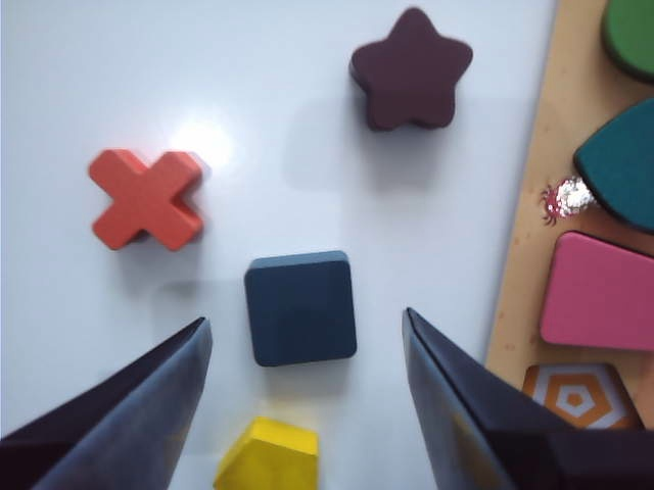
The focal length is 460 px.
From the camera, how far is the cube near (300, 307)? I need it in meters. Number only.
0.134
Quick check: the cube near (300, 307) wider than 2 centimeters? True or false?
True
